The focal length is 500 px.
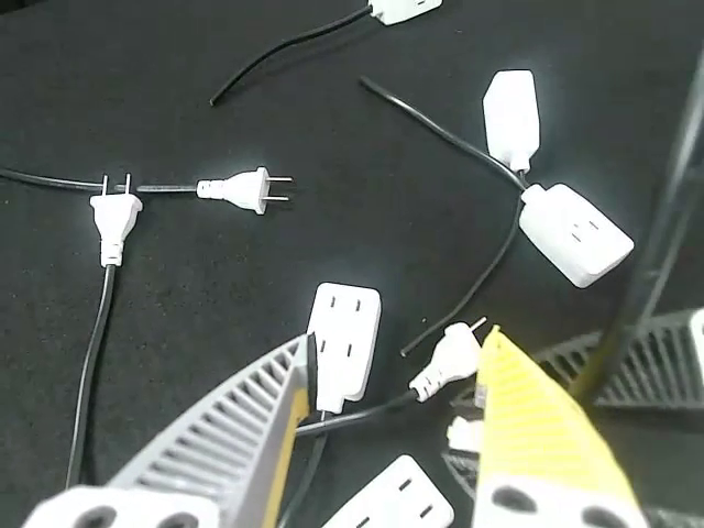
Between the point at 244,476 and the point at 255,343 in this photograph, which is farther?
the point at 255,343

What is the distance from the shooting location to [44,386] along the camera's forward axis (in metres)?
0.234

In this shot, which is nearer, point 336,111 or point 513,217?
point 513,217

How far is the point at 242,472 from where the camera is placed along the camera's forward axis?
83mm

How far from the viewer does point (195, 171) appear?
0.290 meters

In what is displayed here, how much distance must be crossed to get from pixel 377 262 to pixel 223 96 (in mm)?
150

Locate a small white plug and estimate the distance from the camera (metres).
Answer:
(444,363), 0.221 metres

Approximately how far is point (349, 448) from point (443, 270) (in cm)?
10.0

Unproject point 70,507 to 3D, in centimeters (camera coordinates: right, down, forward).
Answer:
(-3.8, 3.5, 7.1)

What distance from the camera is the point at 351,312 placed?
0.226 metres

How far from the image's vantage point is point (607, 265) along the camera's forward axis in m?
0.236

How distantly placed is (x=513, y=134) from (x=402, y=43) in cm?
11.4

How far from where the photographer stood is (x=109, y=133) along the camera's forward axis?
30.3 cm

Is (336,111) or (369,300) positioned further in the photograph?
(336,111)

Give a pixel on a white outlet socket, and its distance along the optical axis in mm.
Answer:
[344, 340], 221 mm

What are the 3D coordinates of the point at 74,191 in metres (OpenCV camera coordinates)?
(-0.150, -0.038, 0.284)

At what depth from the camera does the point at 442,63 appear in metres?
0.327

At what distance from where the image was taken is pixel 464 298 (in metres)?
0.250

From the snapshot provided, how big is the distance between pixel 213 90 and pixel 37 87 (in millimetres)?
114
